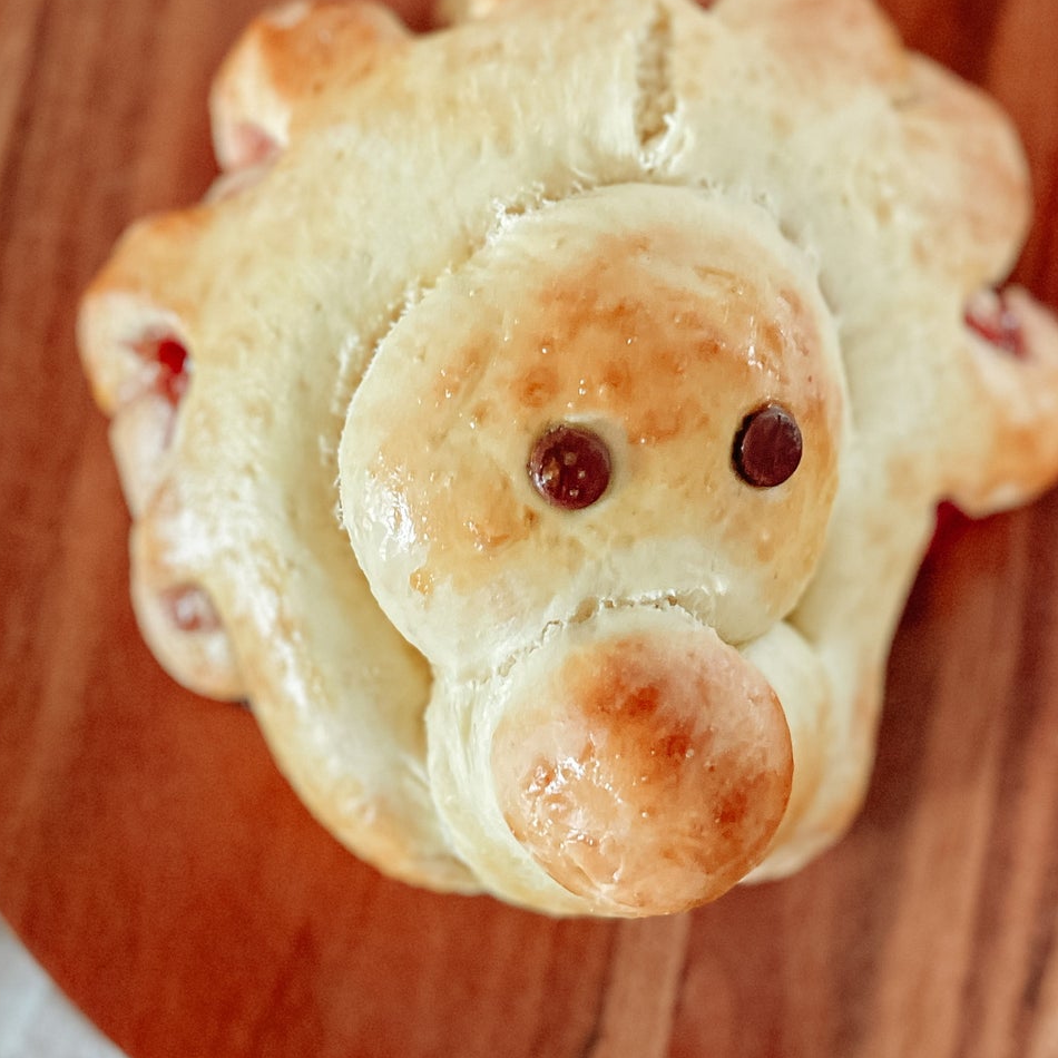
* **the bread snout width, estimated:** 3.8 cm.
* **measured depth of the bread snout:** 30.5 cm.
